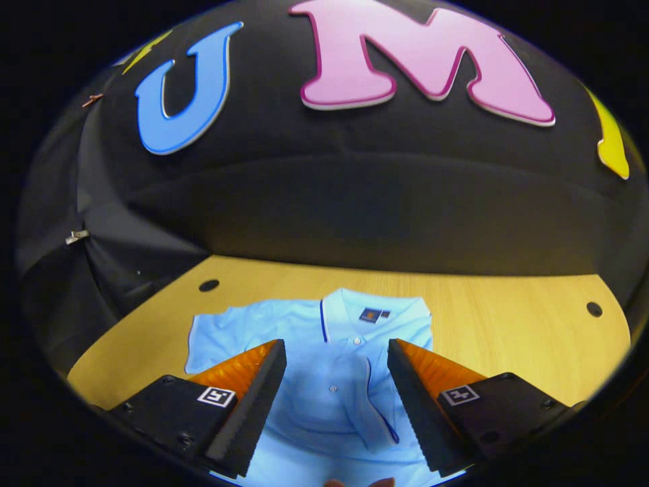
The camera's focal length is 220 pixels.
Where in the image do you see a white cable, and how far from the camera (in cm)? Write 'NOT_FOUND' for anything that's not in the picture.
NOT_FOUND
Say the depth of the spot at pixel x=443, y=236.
30.3 cm
